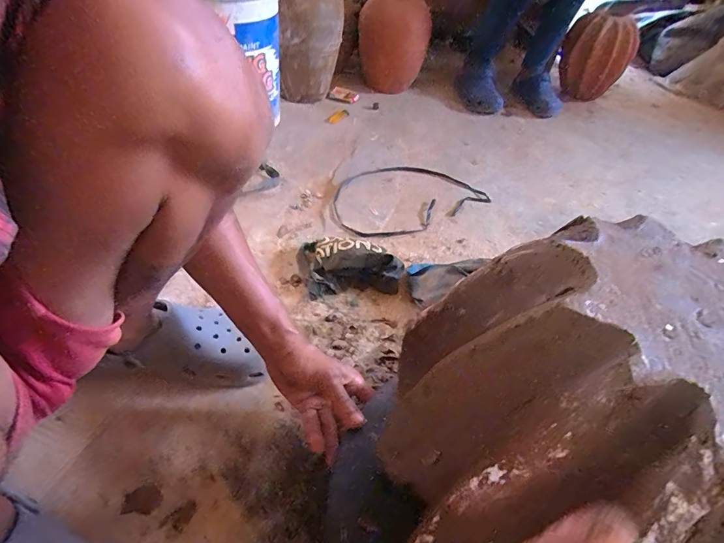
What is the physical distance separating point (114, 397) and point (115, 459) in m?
0.078

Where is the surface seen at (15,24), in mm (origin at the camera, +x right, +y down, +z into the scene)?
(-174, -124, 196)

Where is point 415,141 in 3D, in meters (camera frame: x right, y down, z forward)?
(0.150, -0.364, 1.097)

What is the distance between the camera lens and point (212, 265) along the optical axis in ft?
1.435

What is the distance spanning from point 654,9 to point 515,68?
1.181 metres

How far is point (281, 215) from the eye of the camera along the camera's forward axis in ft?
2.735

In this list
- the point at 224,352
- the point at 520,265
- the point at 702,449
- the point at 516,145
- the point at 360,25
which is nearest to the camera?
the point at 702,449

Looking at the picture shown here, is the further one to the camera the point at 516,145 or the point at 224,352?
the point at 516,145

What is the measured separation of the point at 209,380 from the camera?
1.731ft

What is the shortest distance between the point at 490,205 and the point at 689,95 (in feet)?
4.968

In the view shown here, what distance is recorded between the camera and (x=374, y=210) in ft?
2.832

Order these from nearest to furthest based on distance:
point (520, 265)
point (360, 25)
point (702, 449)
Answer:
point (702, 449) < point (520, 265) < point (360, 25)

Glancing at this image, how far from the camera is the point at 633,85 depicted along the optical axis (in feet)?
5.952

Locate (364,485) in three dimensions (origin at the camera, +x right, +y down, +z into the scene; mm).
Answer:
(3, 221, 402)

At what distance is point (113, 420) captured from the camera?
48.6 centimetres

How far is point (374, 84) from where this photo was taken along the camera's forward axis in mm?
1404

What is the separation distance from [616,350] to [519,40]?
181.3 centimetres

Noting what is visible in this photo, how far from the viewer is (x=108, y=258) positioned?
0.892 feet

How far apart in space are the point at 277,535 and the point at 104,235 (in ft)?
1.151

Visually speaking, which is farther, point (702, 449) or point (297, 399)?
point (297, 399)

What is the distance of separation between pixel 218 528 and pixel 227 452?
8.0cm

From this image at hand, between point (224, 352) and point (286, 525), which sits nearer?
point (286, 525)

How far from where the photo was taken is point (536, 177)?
1032mm
